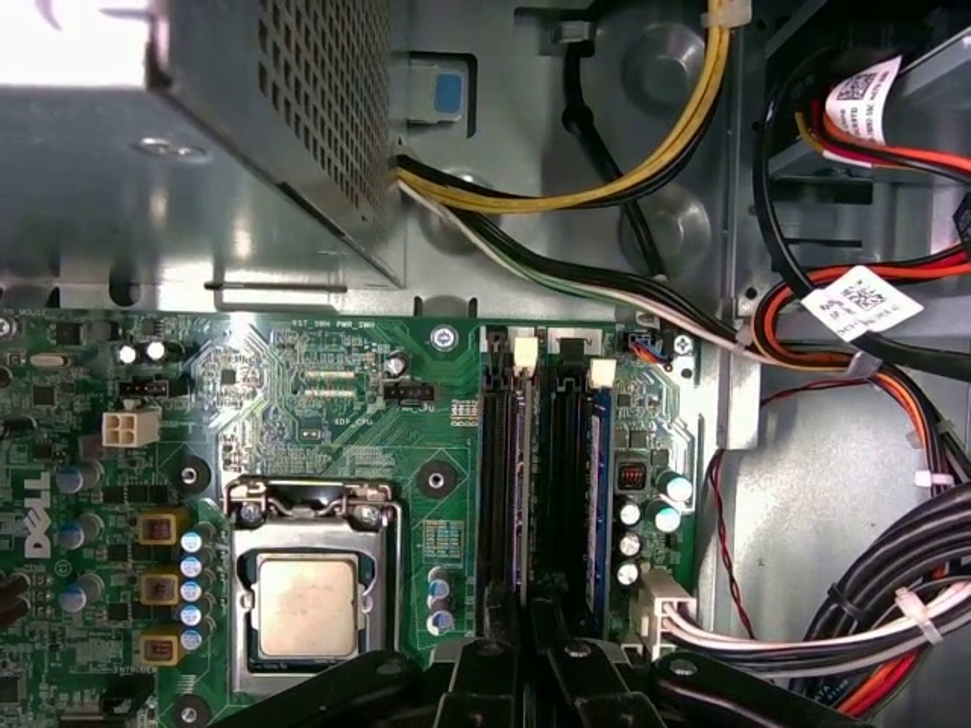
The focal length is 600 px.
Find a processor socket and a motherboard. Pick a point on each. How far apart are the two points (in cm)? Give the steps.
Processor socket: pixel (305, 610), depth ≈ 18.1 cm
Motherboard: pixel (251, 501), depth ≈ 18.1 cm
Difference across the image ≈ 3.7 cm
Depth difference = 18.1 − 18.1 = 0.0 cm
Distance = √(difference across the image² + depth difference²) = √(3.7² + 0.0²) = 3.7 cm
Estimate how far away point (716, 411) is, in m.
0.196
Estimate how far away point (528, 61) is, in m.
0.192
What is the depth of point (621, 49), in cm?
19.3
